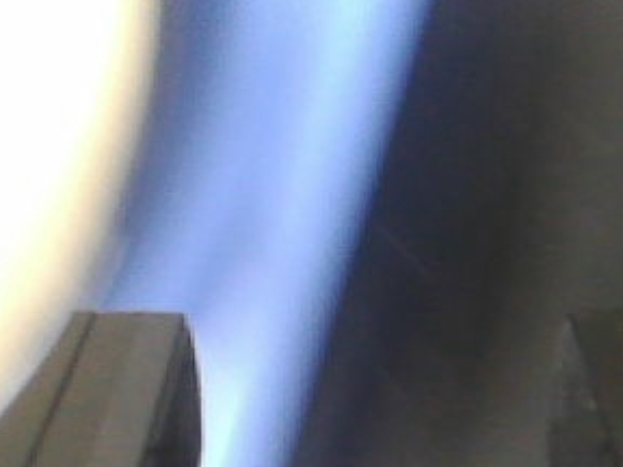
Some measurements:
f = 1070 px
Operator: Where along the depth axis is point 150,409, counting from the camera? Tell me briefly.
Robot: Somewhere near 10cm.
Operator: Camera-to-point 617,232 range? Tell me briefly.
Robot: Depth: 21cm.
Operator: Can you tell how far point 459,258 is from the camera? Answer in a sentence.
Robot: The camera is 22cm from point 459,258.
Operator: Which has the lower depth value, point 208,279 or point 52,208? Answer in a sentence.
Robot: Point 52,208 is nearer.
Operator: what depth is point 457,254 at
Tell me briefly.
Robot: Approximately 22cm.
Operator: Say how far point 52,208 is from point 457,254. Tell me briefly.
Robot: Looks like 8cm.
